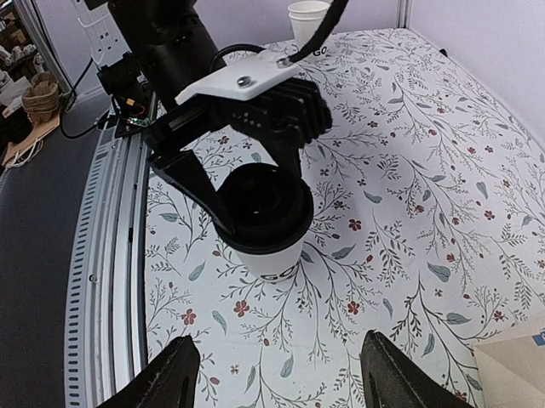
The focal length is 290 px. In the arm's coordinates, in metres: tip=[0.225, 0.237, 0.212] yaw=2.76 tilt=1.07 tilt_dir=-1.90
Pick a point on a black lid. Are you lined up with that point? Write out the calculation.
Black lid: at (269, 204)
Where the gripper would land if it went straight down: (298, 372)
Gap right in the image ~ -0.013 m
Gap up in the image ~ 0.125 m
Image right, in the arm's axes = (cos(yaw), sin(yaw)) = (cos(2.76), sin(2.76)) = (-0.928, 0.372)
Image up, in the arm's axes = (-sin(yaw), cos(yaw)) = (-0.372, -0.928)
Move = gap right * image right + gap up * image up = -0.013 * (-0.928, 0.372) + 0.125 * (-0.372, -0.928) = (-0.034, -0.121) m
Goal = tip + move = (0.225, 0.237) + (-0.034, -0.121) = (0.191, 0.116) m
Length of the move = sqrt((-0.034)**2 + (-0.121)**2) = 0.126 m
Lined up (within 0.02 m)? 0.126 >= 0.02, so no
